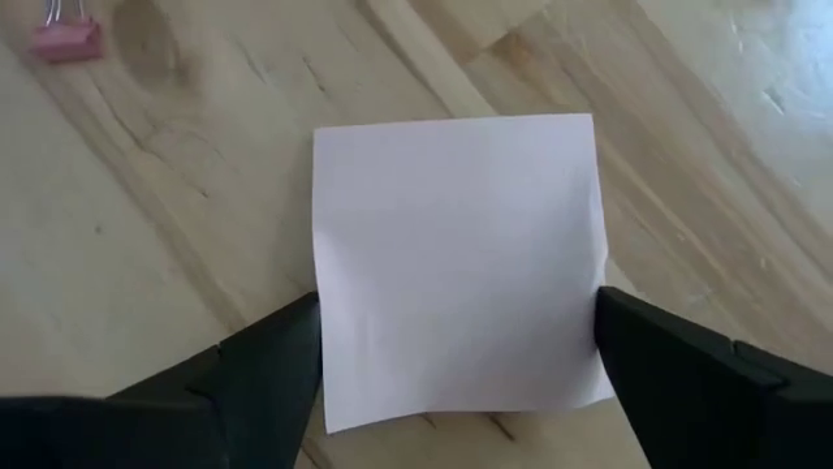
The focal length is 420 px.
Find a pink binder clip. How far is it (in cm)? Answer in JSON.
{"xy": [68, 38], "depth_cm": 11.2}
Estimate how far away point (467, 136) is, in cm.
11.3
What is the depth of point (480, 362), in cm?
10.9
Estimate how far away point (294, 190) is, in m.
0.113
